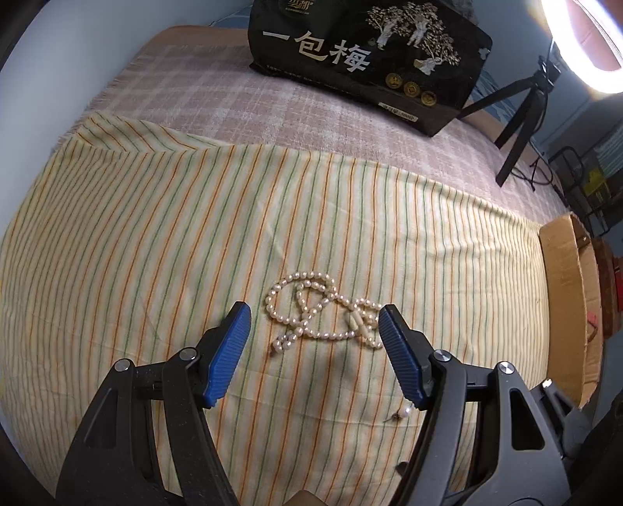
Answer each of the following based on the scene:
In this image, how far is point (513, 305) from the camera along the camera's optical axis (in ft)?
0.56

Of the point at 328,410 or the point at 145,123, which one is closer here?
the point at 328,410

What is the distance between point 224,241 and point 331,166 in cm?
9.5

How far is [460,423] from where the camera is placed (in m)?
0.04

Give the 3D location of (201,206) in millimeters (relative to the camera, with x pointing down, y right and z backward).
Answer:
(-24, -69, -137)

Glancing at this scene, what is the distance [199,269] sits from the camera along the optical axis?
124mm

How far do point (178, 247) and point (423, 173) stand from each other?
205mm

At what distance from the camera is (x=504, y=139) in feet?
0.89

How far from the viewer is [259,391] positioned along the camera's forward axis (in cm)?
11.0

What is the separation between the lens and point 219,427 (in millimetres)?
96

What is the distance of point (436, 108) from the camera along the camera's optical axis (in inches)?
7.53

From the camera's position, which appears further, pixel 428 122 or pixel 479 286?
pixel 428 122

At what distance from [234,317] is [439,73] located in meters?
0.26

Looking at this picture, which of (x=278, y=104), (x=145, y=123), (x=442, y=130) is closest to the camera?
(x=145, y=123)

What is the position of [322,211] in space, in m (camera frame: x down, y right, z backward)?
(-0.023, 0.007, -0.156)

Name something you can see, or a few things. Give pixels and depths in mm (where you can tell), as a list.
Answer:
- tripod [522,113]
- striped cloth [155,241]: 122 mm
- single pearl earring [404,413]: 118 mm
- pearl necklace [322,314]
- black printed bag [370,58]: 171 mm
- cardboard box [564,295]

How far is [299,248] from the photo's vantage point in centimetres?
14.4

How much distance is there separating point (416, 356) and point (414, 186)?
0.496ft
